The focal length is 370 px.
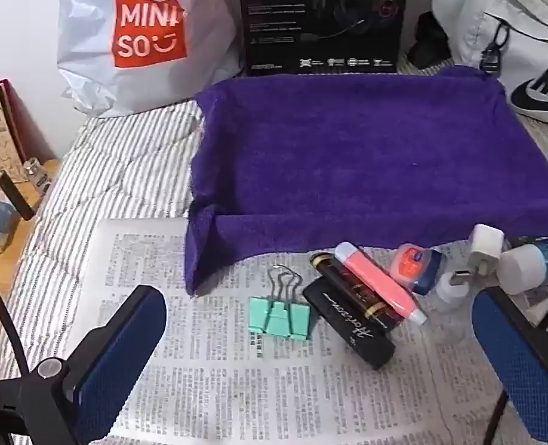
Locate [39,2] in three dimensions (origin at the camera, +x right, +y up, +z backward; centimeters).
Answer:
(-42.0, 35.2, -44.7)

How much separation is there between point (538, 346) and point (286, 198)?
267mm

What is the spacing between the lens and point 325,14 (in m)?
0.394

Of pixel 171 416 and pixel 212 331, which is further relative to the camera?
pixel 212 331

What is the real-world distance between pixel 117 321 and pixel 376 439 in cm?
18.3

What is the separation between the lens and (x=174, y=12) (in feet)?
1.045

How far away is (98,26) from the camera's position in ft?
1.114

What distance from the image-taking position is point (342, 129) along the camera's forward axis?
0.379 meters

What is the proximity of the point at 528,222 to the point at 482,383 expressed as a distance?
14.7 cm

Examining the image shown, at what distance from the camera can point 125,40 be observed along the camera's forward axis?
34.0 centimetres

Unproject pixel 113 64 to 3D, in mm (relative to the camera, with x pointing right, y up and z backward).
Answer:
(-190, 174, -364)

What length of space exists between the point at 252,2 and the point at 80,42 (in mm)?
217

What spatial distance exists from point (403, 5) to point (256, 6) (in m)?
0.185

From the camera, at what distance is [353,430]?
0.661 ft

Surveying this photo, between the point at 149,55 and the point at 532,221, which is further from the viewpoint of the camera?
the point at 149,55

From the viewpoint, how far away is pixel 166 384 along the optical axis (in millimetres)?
232

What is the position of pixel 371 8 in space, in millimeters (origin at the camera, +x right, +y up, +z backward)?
(115, 263, -384)

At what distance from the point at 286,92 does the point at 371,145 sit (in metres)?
0.117

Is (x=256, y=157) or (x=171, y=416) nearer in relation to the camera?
(x=171, y=416)

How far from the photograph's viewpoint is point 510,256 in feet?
0.769

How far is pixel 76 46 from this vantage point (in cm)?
35.8

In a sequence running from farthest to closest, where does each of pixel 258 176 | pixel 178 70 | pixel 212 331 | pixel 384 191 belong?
pixel 178 70 → pixel 258 176 → pixel 384 191 → pixel 212 331

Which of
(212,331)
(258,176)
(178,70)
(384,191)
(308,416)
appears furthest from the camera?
(178,70)
